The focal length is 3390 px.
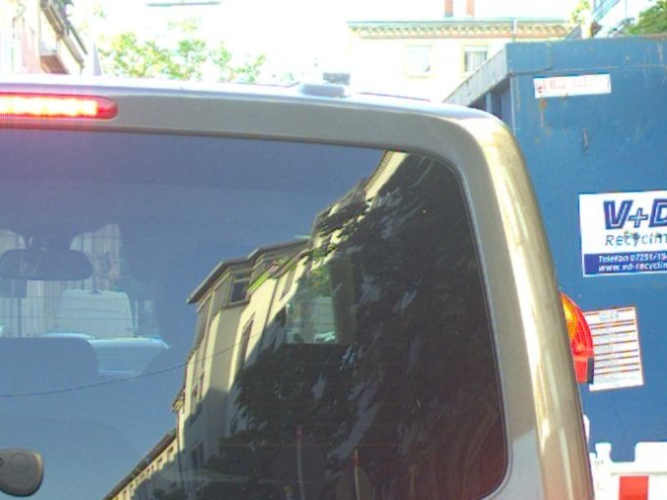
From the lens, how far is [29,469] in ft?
15.9

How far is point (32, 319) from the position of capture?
16.1 feet

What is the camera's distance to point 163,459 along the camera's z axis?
4.89m

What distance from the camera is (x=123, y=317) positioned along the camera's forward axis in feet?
15.6
